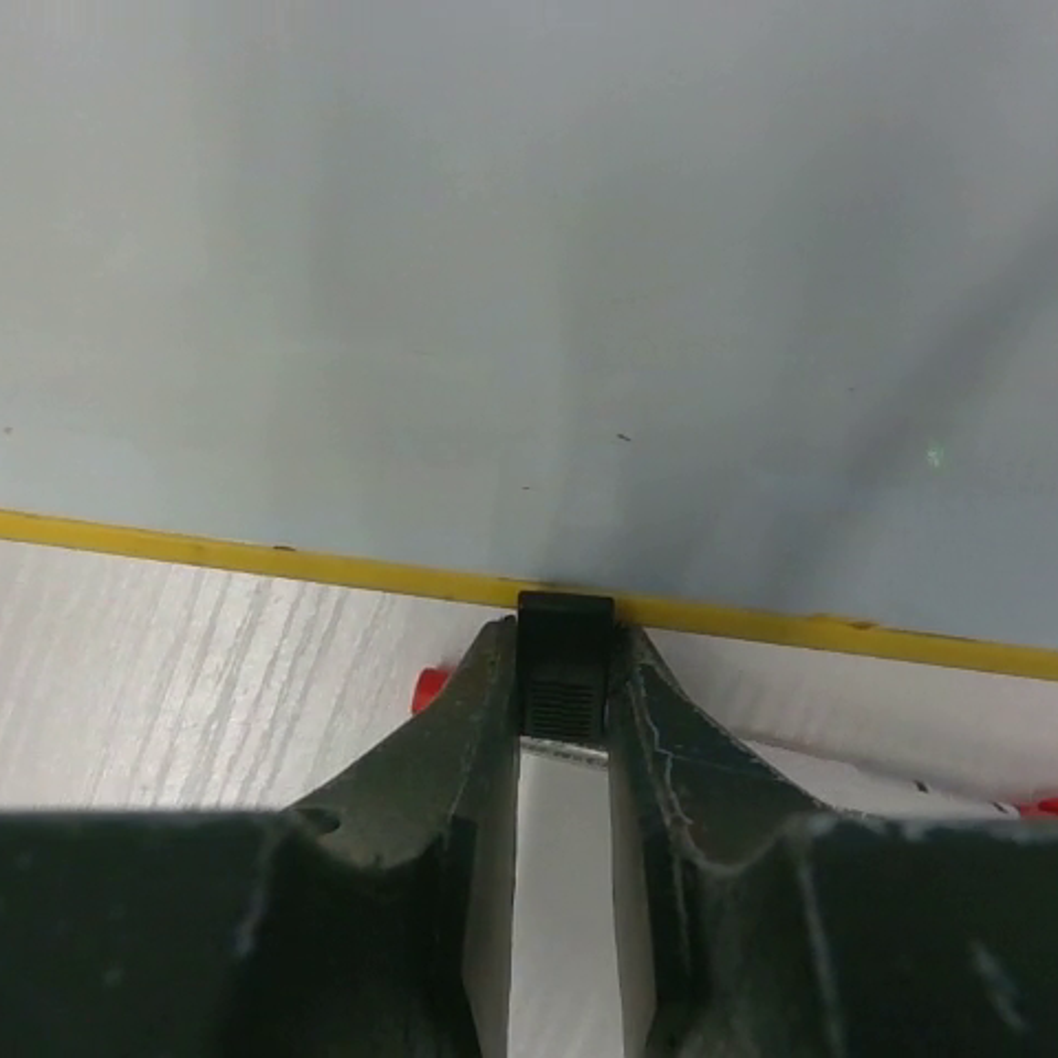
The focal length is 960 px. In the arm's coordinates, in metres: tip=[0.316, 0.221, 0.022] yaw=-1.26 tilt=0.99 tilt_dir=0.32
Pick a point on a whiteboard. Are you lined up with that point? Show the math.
Whiteboard: pixel (953, 318)
Where the gripper would land if lowered vertically: (564, 639)
Offset right in the picture ≈ 0.058 m
Offset up in the picture ≈ 0.047 m
Picture right, in the arm's axes = (cos(yaw), sin(yaw)) = (cos(-1.26), sin(-1.26)) = (0.306, -0.952)
Picture up, in the arm's axes = (-sin(yaw), cos(yaw)) = (0.952, 0.306)
Move = offset right × picture right + offset up × picture up = 0.058 × (0.306, -0.952) + 0.047 × (0.952, 0.306) = (0.062, -0.041) m
Goal = tip + move = (0.316, 0.221) + (0.062, -0.041) = (0.378, 0.180) m
Distance to move = √(0.062² + (-0.041)²) = 0.074 m
Lined up (within 0.02 m)? 0.074 ≥ 0.02, so no
